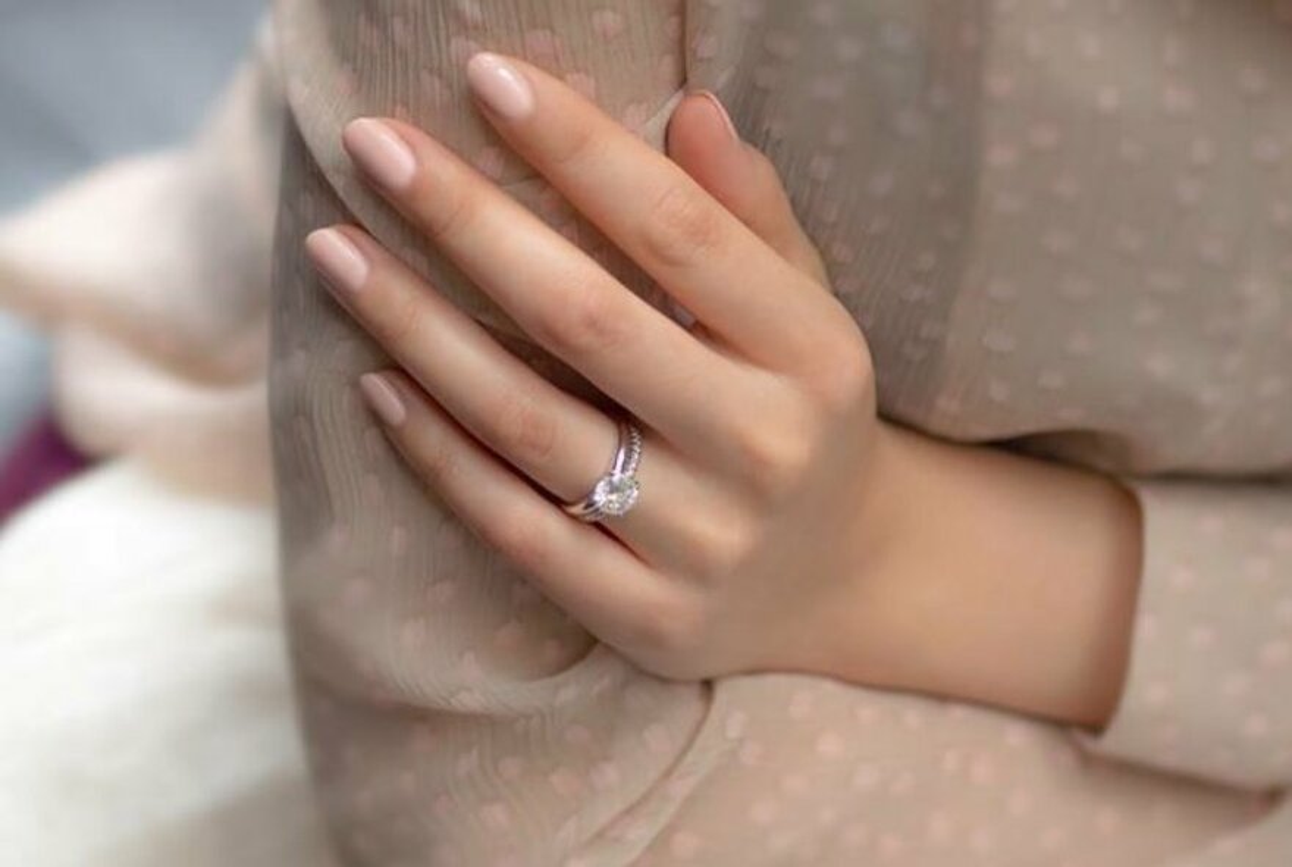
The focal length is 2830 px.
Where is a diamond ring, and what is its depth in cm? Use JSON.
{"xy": [612, 481], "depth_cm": 51.6}
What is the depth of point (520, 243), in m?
0.490
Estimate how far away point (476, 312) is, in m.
0.513
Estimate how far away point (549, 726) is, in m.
0.547
